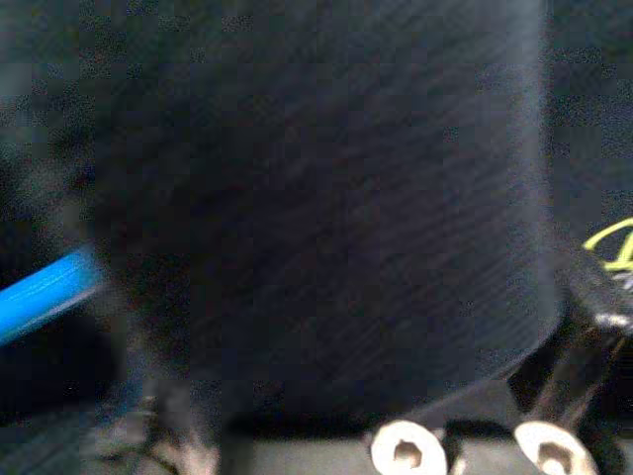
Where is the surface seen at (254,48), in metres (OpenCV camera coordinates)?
(-0.007, -0.021, 0.046)

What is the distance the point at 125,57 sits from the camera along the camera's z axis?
0.046 meters

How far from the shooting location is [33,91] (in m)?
0.046

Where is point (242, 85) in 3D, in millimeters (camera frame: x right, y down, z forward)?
(-9, -17, 47)

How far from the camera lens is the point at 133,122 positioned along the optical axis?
0.046 metres

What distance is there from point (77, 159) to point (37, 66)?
0.44 inches

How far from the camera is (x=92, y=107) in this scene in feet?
0.152

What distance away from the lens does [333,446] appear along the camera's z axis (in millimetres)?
58

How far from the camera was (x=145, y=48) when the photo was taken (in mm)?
46

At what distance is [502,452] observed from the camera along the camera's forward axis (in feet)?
0.189

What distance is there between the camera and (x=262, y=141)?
0.063 m

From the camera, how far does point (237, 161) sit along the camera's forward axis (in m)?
0.068

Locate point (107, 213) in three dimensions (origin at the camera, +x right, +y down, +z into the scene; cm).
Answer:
(-2.7, -0.3, 5.1)
